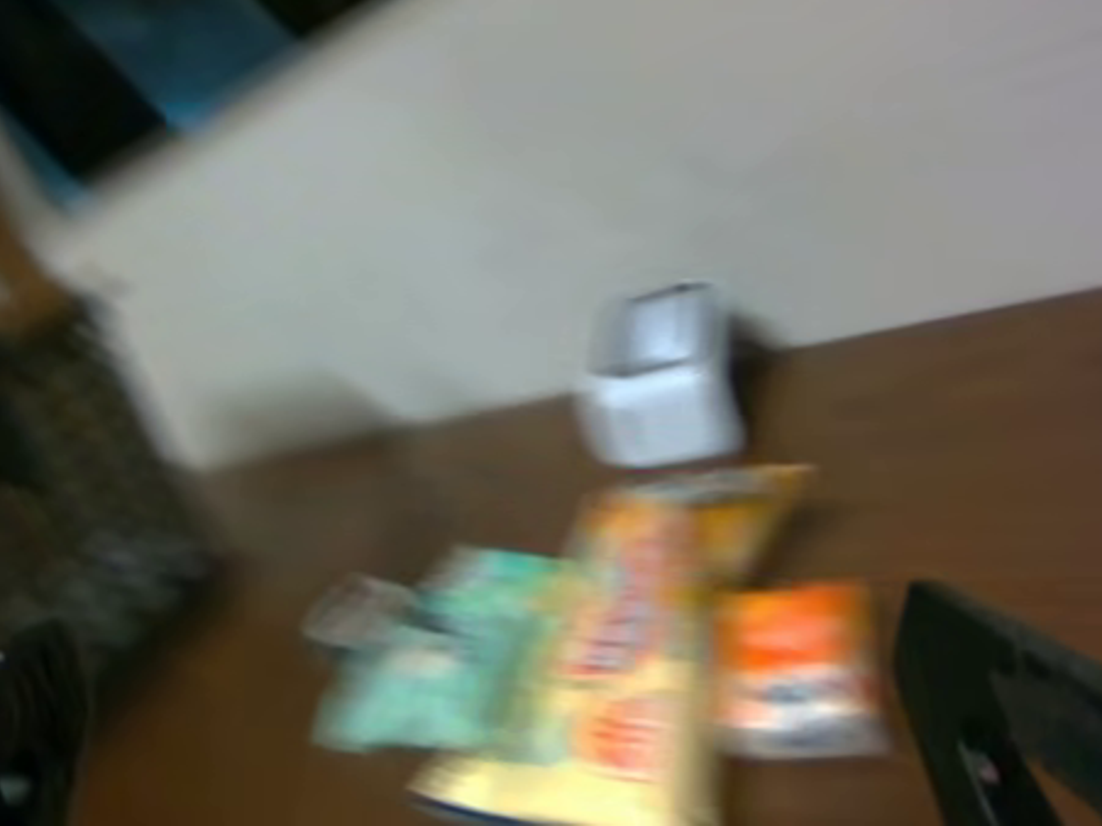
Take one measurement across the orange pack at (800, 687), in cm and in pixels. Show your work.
Physical size ≈ 6.7 cm
Endpoints: (800, 587), (800, 756)
Size in pixels = 756 − 587 = 169 px
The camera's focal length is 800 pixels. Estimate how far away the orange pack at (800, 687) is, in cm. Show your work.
Depth = focal length × physical size ÷ size in pixels = 800 × 6.7 ÷ 169 = 31.7 cm
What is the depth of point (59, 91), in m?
0.894
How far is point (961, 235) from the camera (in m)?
0.526
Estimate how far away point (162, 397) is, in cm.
104.7
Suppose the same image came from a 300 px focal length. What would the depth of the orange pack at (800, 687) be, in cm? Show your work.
Depth = focal length × physical size ÷ size in pixels = 300 × 6.7 ÷ 169 = 11.9 cm
